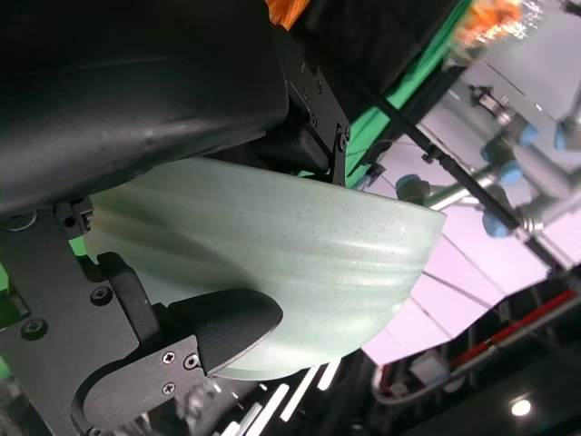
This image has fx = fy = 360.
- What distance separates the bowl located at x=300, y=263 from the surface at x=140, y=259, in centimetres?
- 5.2 centimetres
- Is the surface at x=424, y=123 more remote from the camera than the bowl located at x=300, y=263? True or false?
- true
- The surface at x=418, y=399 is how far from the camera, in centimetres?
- 448.3 centimetres
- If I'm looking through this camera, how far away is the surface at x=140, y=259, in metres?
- 0.114 metres
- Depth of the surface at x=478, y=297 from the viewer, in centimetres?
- 195.7 centimetres
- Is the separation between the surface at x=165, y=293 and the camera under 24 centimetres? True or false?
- true
